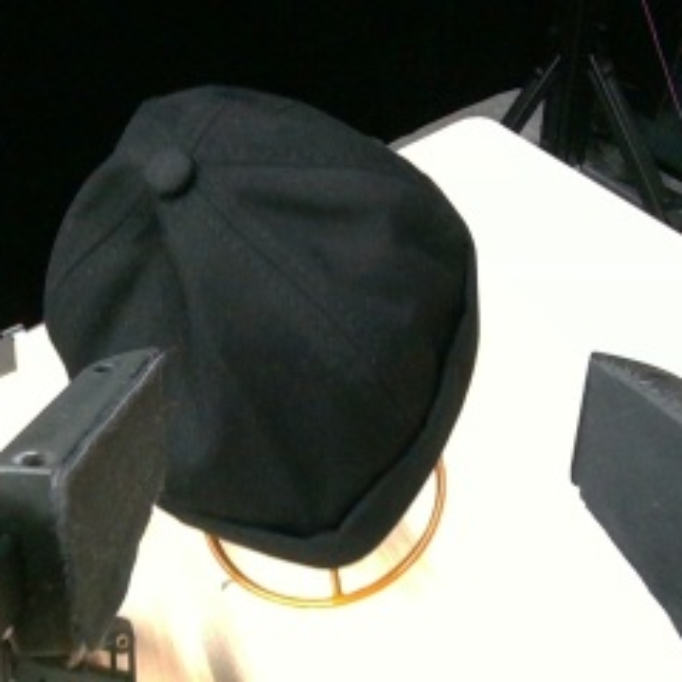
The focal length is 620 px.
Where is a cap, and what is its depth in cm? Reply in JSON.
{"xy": [277, 299], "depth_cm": 19.3}
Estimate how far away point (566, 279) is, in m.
0.471
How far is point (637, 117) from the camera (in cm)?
140.0
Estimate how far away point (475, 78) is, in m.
1.388
